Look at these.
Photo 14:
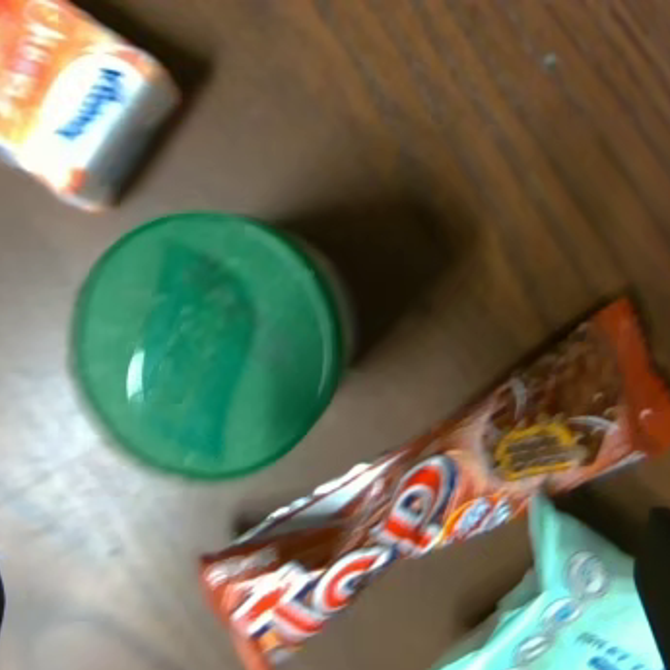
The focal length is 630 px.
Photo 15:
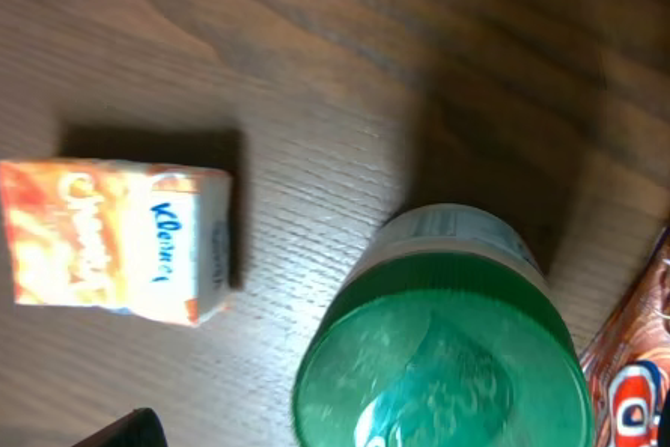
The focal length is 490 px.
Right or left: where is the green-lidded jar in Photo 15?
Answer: right
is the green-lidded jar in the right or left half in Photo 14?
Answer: left
